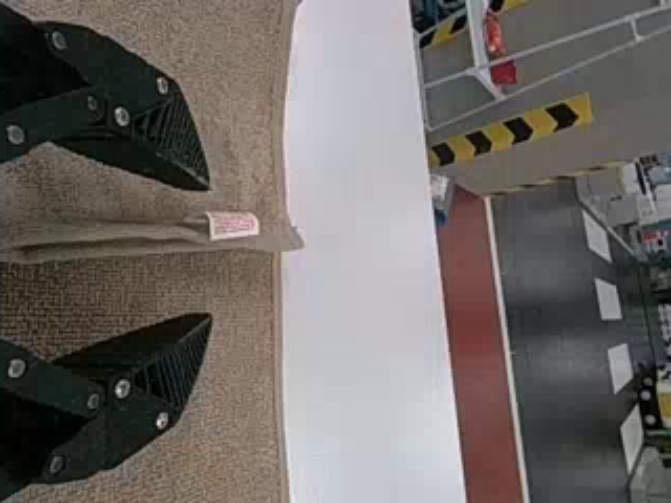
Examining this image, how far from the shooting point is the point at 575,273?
16.393 feet

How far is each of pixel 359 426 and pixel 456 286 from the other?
86.16 inches

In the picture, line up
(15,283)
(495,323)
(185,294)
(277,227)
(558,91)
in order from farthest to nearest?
(495,323), (558,91), (277,227), (185,294), (15,283)

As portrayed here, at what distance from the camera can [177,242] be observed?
0.690ft

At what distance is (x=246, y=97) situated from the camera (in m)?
0.273

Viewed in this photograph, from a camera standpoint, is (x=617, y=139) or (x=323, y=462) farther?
(x=617, y=139)

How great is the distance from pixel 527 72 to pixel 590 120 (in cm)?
34.7

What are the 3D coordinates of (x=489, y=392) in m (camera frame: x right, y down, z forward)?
(0.873, 0.800, 2.507)

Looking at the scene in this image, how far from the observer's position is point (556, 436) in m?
3.367

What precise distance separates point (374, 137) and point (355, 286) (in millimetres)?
137

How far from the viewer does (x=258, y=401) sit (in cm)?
24.1

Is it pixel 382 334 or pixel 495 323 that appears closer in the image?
pixel 382 334

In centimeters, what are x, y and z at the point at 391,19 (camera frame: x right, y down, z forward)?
(5.7, -23.5, 45.6)

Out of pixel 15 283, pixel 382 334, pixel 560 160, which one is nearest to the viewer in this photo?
pixel 15 283

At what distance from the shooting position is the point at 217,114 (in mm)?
254

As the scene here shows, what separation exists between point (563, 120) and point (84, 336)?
2.080 meters

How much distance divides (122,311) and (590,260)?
21.905 feet

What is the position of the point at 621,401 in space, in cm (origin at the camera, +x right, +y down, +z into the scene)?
(390.9, 205.2, 588.9)

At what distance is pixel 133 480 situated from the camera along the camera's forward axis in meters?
0.188

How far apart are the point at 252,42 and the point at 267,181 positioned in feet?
0.291

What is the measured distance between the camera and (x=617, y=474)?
4889mm

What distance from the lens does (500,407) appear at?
2.574 meters

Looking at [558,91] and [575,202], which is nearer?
[558,91]
